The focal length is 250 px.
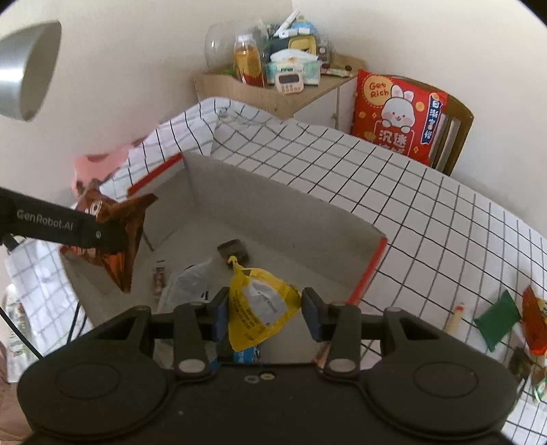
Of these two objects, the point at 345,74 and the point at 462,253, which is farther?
the point at 345,74

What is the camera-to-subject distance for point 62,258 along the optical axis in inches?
8.24

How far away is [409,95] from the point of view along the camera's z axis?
2.308ft

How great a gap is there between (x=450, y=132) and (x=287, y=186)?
892 mm

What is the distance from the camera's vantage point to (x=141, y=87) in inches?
20.95

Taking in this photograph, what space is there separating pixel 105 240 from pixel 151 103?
0.59 meters

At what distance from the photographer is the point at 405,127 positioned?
763 mm

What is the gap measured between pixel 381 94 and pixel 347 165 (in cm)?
56.2

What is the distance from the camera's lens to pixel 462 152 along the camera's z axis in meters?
0.77

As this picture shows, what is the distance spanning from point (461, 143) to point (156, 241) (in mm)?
1014

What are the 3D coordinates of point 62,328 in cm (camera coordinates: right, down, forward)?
(-30.2, 13.9, 26.4)

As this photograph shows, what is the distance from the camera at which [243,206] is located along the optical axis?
307mm

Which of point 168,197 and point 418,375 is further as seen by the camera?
point 168,197

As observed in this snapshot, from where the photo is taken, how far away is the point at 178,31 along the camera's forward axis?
513 millimetres

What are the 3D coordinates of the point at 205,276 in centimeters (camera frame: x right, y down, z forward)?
(-7.0, 4.8, 27.7)

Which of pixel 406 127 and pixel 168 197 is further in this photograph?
pixel 406 127

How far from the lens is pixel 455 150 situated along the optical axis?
739 mm

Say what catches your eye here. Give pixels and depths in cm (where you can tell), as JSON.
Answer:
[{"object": "cluttered wooden cabinet", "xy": [273, 99], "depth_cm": 54.9}, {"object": "small dark packet", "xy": [232, 248], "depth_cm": 30.5}, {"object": "green packet", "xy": [497, 320]}, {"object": "red cushion", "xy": [396, 116], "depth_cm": 75.9}, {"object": "thin stick", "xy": [454, 318], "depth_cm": 23.1}, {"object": "red packet", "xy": [533, 322]}]
